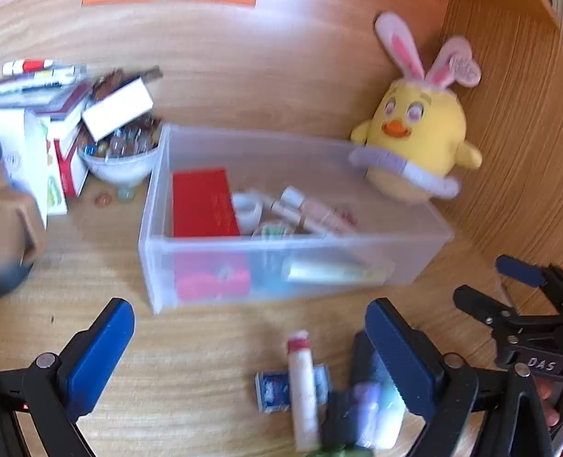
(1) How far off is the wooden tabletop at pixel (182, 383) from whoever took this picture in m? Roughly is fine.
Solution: The camera's distance to the wooden tabletop at pixel (182, 383) comes out to 0.16 metres.
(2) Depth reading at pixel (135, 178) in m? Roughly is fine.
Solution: The camera sees pixel (135, 178) at a depth of 0.27 metres.
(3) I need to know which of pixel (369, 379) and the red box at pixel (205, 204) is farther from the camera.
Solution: Measured from the camera, the farther of pixel (369, 379) and the red box at pixel (205, 204) is the red box at pixel (205, 204).
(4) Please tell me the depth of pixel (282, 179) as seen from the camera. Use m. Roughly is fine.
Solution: In camera coordinates, pixel (282, 179) has a depth of 0.33 metres.
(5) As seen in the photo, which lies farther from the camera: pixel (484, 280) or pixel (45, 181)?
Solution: Looking at pixel (484, 280) and pixel (45, 181), the one further back is pixel (484, 280).
